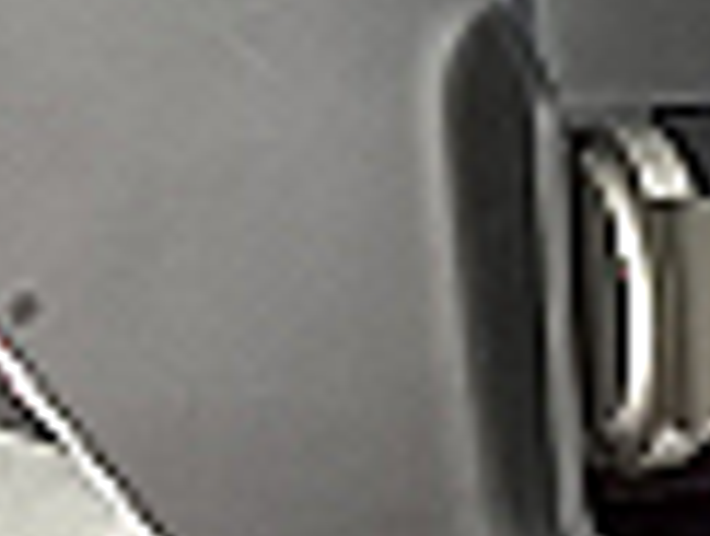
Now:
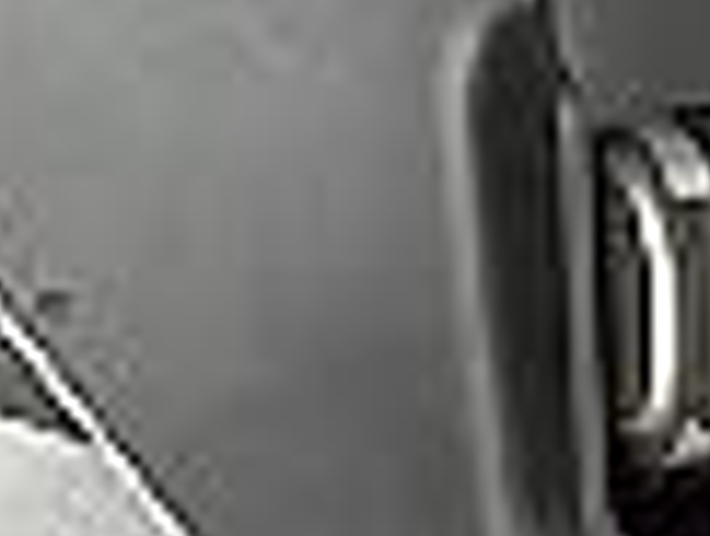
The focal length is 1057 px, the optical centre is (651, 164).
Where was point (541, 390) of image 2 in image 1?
[519, 393]
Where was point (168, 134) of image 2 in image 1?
[142, 137]
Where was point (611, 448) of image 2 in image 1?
[587, 450]
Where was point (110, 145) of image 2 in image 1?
[82, 149]
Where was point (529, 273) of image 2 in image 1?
[507, 276]
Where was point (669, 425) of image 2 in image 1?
[645, 426]
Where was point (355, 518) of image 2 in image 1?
[332, 523]
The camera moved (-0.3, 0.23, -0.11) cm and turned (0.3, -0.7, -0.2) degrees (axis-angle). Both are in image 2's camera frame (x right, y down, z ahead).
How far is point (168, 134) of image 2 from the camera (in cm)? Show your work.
Match in image 1: (142, 137)
Lens distortion: small
Without the rotation = (142, 137) rotated by (-0.3, 0.7, 0.2) degrees = (158, 141)
Disparity in x = 158 - 168 = -10 px
Pixels from centre = 158 - 651 = -493 px
Depth = (focal length · move right - pixels from centre · move ahead) / disparity = (1057 · (-0.3) - (-493) · (-0.11)) / (-10) = (-317.1 - 54.23) / (-10) = -371.33 / (-10) = 37.1 cm
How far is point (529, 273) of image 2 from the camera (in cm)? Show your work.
Match in image 1: (507, 276)
Lens distortion: small
Without the rotation = (507, 276) rotated by (-0.3, 0.7, 0.2) degrees = (520, 281)
Disparity in x = 520 - 529 = -9 px, too small to triangulate
Depth ≈ 39.3 cm
